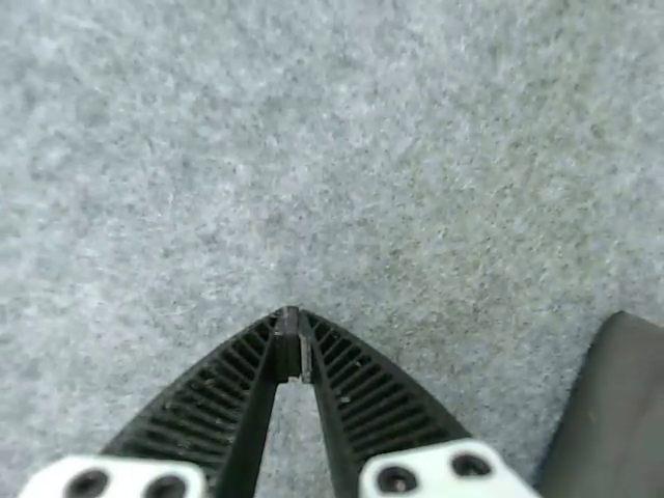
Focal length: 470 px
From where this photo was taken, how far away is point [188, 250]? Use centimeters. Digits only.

12.4

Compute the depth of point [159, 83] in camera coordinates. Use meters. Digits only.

0.116

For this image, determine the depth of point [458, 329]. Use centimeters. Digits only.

13.6

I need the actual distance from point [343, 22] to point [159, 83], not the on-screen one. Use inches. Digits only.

1.9

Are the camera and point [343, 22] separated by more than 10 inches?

no

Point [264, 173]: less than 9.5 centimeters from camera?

no

